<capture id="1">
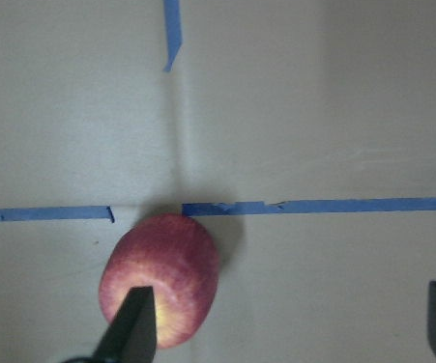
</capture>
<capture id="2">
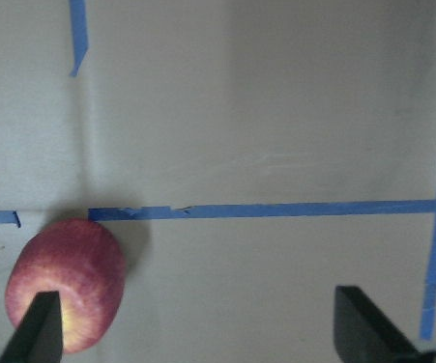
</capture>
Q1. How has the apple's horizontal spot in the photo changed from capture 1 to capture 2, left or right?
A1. left

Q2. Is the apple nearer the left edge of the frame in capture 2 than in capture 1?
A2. yes

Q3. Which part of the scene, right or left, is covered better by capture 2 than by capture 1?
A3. right

